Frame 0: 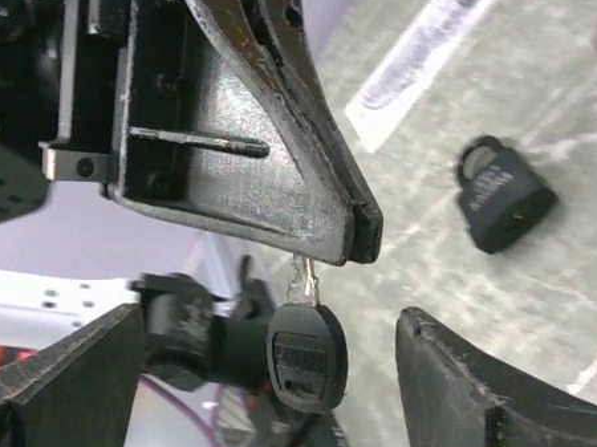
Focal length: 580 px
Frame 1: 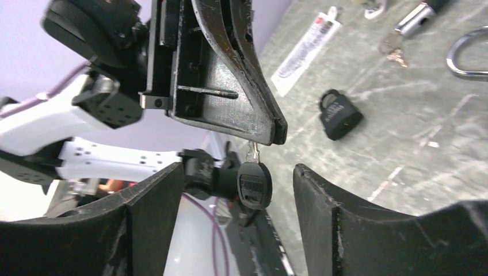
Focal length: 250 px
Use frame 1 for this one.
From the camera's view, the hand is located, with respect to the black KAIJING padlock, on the left.
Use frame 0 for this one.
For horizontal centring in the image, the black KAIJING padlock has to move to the left.
